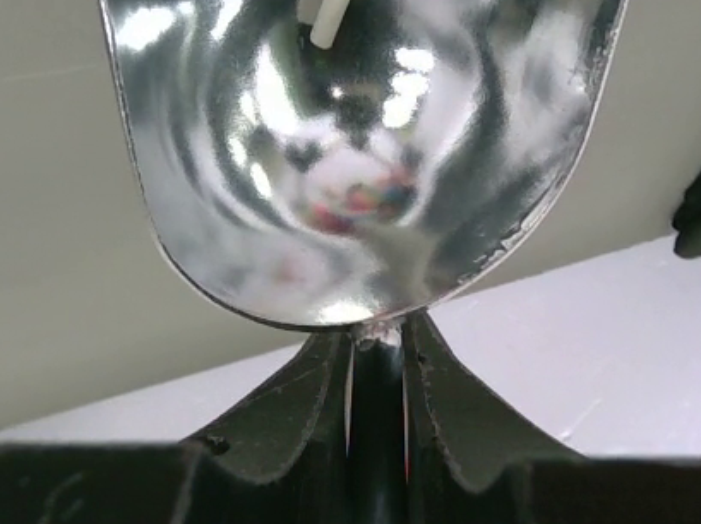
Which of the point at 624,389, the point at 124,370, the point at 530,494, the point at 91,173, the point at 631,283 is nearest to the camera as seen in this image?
the point at 530,494

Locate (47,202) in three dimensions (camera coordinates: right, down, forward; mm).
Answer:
(-121, -24, 275)

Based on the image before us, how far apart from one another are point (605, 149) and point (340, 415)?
1.091 ft

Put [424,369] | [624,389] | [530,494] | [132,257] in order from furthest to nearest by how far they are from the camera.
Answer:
[624,389] > [132,257] > [424,369] > [530,494]

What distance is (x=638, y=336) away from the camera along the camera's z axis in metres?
0.52

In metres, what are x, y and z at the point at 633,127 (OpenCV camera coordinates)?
(0.160, -0.076, 0.365)

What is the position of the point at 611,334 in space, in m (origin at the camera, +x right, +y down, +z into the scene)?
(0.205, 0.057, 0.519)

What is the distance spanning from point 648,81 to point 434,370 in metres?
0.29

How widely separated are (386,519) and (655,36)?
283 mm

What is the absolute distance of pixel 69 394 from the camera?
17.01 inches

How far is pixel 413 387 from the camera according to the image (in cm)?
9.6

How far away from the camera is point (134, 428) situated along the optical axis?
18.20 inches

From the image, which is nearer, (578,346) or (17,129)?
(17,129)

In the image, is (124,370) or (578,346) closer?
(124,370)

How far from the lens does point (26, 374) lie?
392mm

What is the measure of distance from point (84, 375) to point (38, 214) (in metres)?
0.17

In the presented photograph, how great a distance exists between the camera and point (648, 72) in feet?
1.06

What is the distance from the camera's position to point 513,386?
1.624ft

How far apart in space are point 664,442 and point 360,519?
17.79 inches

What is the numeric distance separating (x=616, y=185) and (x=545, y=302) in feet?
0.44

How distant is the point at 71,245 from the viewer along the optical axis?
303 millimetres

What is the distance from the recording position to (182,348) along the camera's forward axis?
42.4 cm

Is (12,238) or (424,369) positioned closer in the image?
(424,369)
